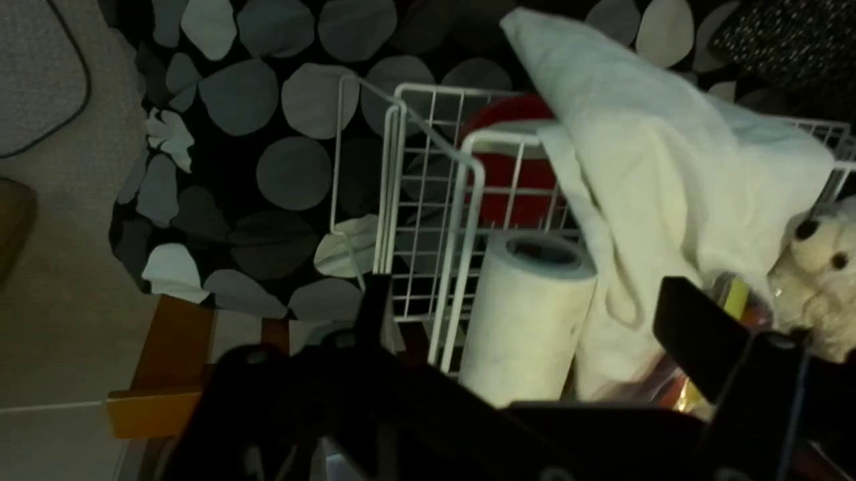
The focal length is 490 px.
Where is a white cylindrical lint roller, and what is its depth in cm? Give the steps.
Location: (539, 276)
Endpoints: (473, 308), (579, 334)
Span in pixels = sqrt((579 - 473)^2 + (334 - 308)^2) = 109 px
Actual span: about 5.8 cm
Depth = focal length * actual span / span in pixels = 490 * 5.8 / 109 = 26.1 cm
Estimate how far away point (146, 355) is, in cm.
60.0
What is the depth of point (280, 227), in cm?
62.6
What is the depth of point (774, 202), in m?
0.318
